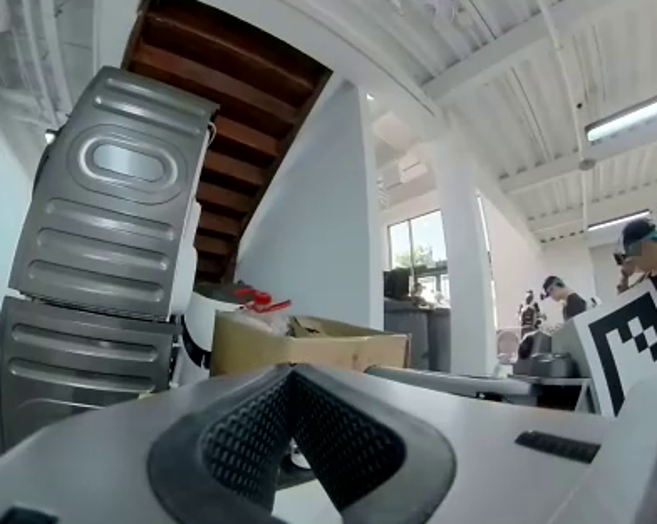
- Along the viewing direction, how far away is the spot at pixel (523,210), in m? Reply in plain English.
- Measured from the camera, the spot at pixel (523,210) is 3.70 meters away.
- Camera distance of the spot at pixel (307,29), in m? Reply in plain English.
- Looking through the camera, the spot at pixel (307,29) is about 1.07 meters away.
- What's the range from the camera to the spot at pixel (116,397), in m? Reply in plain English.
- From the lens, the spot at pixel (116,397) is about 0.51 meters away.
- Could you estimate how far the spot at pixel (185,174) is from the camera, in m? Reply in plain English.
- The camera sees the spot at pixel (185,174) at a depth of 0.73 meters.
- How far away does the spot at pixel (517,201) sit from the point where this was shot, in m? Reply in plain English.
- By my estimate, the spot at pixel (517,201) is 3.44 meters from the camera.
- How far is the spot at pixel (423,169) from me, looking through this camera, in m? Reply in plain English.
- The spot at pixel (423,169) is at a depth of 3.20 meters.
